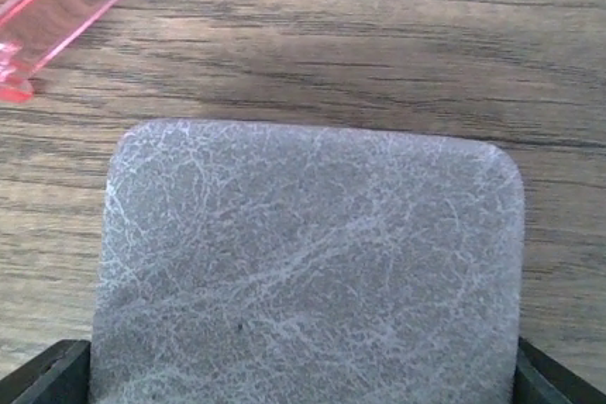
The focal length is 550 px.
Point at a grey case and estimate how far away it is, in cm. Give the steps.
Pixel: (307, 313)
Opposite edges: (95, 311), (516, 338)
Span in pixels = sqrt((516 - 95)^2 + (338 - 311)^2) = 422 px
Actual span: about 6.4 cm
Depth = focal length * actual span / span in pixels = 550 * 6.4 / 422 = 8.3 cm
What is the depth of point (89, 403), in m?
0.09
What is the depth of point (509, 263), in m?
0.08
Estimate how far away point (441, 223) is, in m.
0.08
